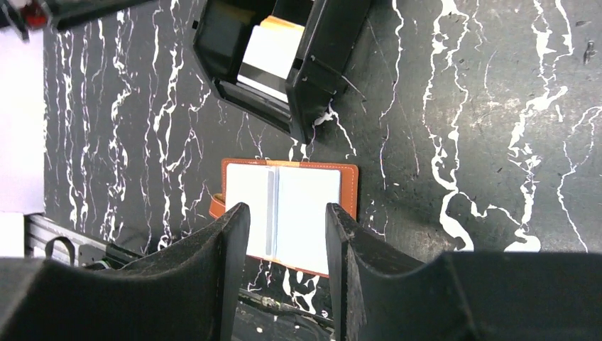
Of the surface at 549,68 and the surface at 383,23, the one in front from the camera's view is the surface at 549,68.
Checking the surface at 515,192 against the surface at 148,19, the farther from the camera turns out to be the surface at 148,19.
Of the surface at 155,106 and the surface at 391,239, the lower depth value goes to the surface at 391,239.
